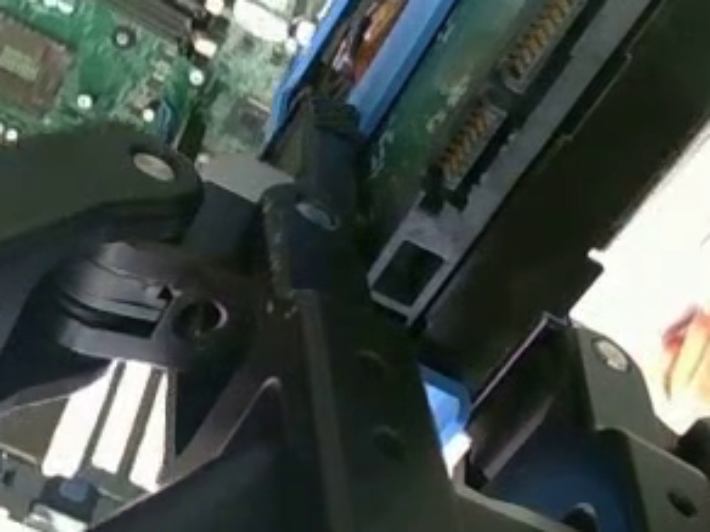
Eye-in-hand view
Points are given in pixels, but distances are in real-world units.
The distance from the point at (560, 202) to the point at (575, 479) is 1.4 in.
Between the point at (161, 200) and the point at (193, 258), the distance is 0.3 in.
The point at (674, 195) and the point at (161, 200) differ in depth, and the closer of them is the point at (161, 200).
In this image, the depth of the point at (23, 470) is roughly 17.6 in.
